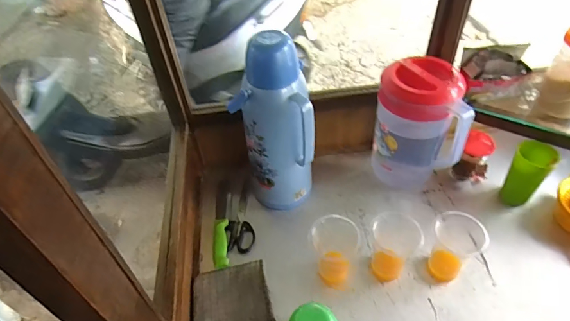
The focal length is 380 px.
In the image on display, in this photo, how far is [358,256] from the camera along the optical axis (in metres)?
0.765

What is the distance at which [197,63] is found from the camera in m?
1.911

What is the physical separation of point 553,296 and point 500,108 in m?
0.398

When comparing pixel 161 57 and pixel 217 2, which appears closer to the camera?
pixel 161 57

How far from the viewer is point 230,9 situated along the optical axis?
1916mm

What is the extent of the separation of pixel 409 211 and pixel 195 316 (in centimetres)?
49.2

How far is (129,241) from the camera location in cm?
219.5

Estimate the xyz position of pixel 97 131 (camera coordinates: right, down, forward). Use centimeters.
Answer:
(-92.8, -14.5, 189.3)

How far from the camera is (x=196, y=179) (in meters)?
0.918

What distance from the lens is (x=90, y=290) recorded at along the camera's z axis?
0.308m

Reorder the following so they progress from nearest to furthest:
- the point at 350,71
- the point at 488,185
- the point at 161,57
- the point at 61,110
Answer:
the point at 161,57
the point at 488,185
the point at 61,110
the point at 350,71

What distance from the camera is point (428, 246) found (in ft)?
2.495

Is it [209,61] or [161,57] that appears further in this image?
[209,61]

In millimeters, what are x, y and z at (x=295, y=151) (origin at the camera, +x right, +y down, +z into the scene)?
(21, -18, 754)

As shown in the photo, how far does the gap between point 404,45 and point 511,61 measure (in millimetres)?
1964

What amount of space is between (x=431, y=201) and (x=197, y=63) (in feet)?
4.678

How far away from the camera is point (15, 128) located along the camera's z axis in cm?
24.3

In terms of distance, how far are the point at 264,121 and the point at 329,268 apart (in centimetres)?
30.9

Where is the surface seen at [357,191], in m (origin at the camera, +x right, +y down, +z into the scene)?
(0.168, 0.072, 0.886)

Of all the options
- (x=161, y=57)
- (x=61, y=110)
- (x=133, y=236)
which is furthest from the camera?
(x=133, y=236)

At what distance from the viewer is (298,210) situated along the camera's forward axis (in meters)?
0.865

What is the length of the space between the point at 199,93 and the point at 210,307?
1474 mm

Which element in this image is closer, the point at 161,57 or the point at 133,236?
the point at 161,57
